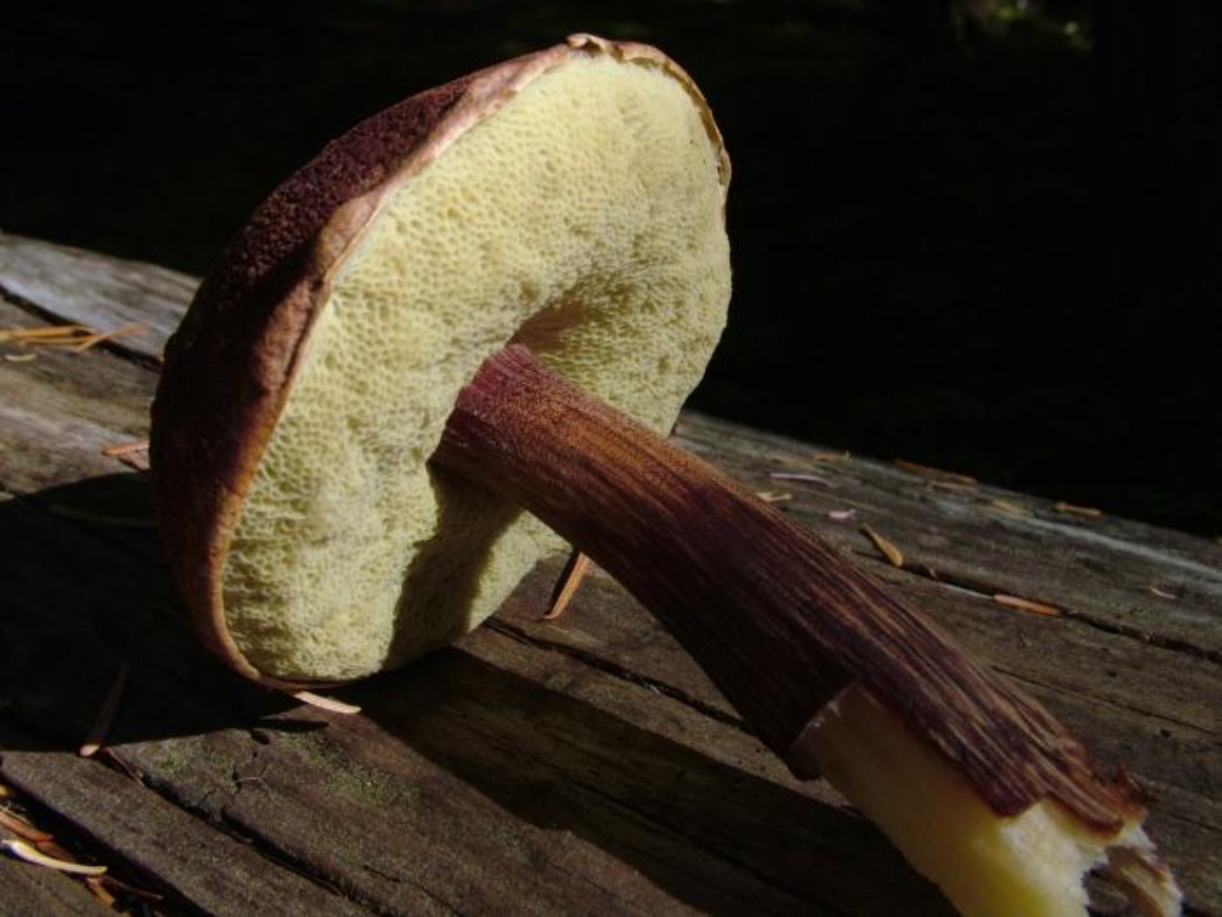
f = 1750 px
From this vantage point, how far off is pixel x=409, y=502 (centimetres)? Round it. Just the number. 21
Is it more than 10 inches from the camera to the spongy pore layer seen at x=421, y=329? No
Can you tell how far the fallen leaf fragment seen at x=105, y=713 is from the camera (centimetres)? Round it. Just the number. 22
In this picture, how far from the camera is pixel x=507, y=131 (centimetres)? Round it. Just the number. 18
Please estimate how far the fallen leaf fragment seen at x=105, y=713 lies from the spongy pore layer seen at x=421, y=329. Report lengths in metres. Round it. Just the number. 0.07
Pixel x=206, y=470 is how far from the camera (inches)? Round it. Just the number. 7
